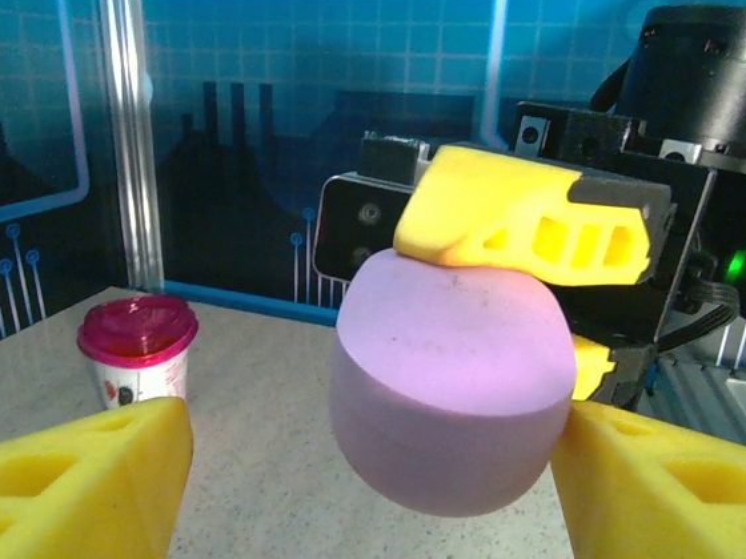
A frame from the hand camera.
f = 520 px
Find the true width of the lilac charging case at <448, 379>. Give it in millimeters. A rough figure will do.
=> Maybe 37 millimeters.
Tell me the distance from the viewpoint to the lilac charging case at <448, 379>. Give it in millimeters. A rough figure will do.
=> 77 millimeters or so.
How much distance separates the camera from the pink cup at <139, 352>, in millimeters? A rough figure will do.
=> Depth: 401 millimeters.
